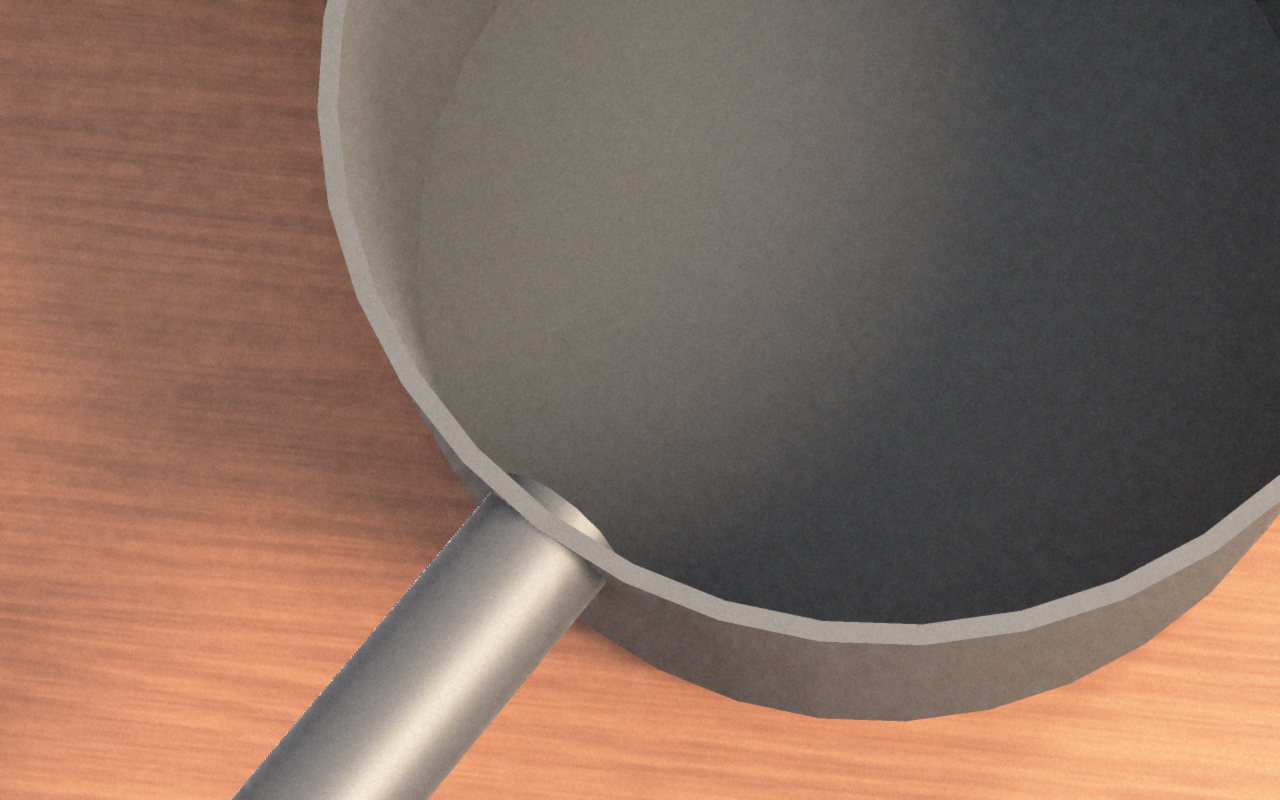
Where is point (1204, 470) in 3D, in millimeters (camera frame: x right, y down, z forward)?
(96, 12, 616)

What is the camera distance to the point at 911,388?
0.62m

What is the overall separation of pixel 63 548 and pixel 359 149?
106 millimetres

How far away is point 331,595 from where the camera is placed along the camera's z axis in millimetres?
622

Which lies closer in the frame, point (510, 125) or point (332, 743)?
point (332, 743)

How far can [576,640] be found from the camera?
2.029 ft

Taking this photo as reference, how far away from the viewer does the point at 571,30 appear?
25.16 inches

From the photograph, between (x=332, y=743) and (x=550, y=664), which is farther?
(x=550, y=664)

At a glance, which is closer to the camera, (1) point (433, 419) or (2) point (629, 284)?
(1) point (433, 419)

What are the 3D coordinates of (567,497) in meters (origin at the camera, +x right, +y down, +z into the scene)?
(-0.012, 0.017, 0.620)

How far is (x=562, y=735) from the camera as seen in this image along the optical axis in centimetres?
61.5

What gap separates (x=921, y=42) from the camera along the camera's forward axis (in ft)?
2.09

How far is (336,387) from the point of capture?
63.0 cm

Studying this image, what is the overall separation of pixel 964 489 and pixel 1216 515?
0.04 metres

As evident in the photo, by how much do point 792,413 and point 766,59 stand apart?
0.209ft

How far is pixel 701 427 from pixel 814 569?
31 millimetres

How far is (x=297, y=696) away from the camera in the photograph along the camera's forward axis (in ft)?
2.03

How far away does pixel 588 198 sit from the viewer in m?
0.63

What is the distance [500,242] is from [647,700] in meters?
0.08

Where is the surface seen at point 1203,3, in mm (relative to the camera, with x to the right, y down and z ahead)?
(98, -69, 635)

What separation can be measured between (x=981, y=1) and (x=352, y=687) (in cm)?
19.1
